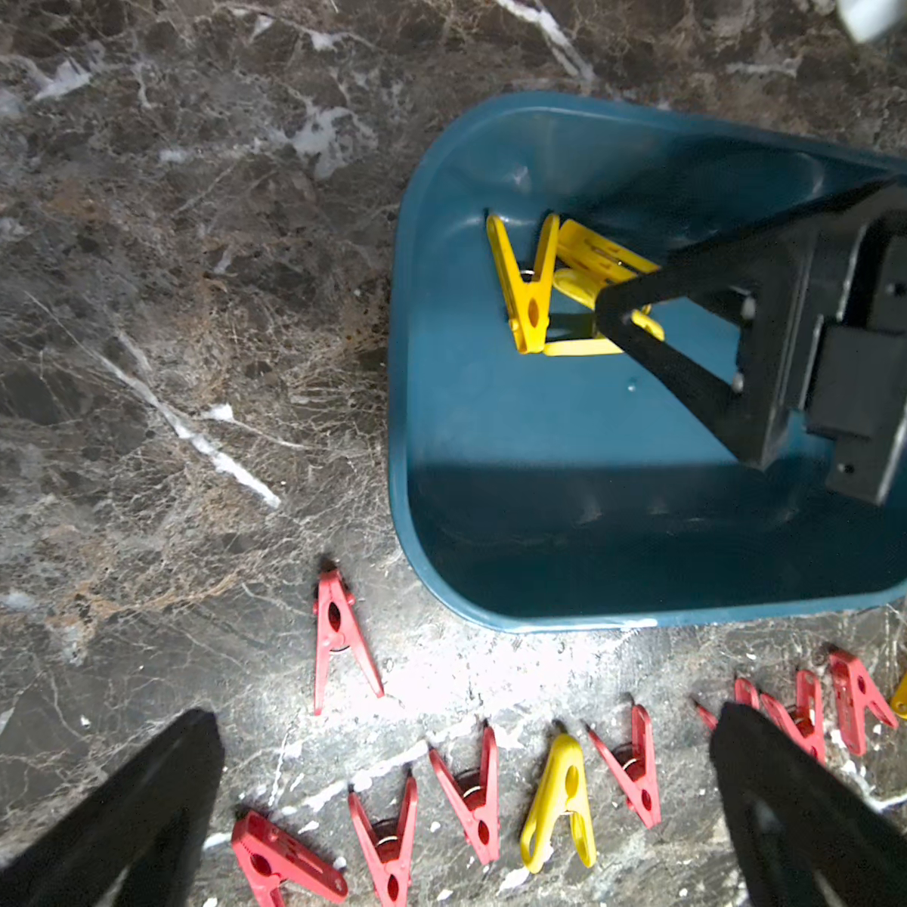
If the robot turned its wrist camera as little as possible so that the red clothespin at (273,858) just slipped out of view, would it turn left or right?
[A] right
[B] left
[A] right
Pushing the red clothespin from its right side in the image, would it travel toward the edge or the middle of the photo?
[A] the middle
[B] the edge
[B] the edge
